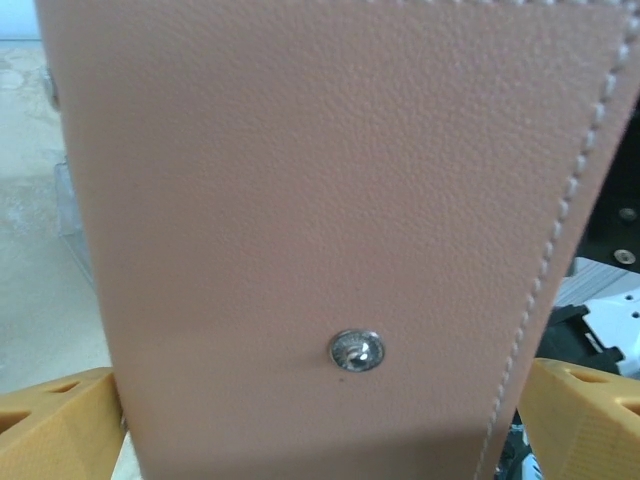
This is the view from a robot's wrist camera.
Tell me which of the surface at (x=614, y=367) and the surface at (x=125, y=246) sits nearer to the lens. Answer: The surface at (x=125, y=246)
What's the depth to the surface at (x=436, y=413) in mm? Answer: 76mm
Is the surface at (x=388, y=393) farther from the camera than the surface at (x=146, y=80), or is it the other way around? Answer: The surface at (x=388, y=393)
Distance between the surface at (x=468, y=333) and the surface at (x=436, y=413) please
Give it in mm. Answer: 20mm
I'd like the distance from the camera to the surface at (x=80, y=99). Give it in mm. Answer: 54mm
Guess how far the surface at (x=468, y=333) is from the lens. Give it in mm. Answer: 69mm
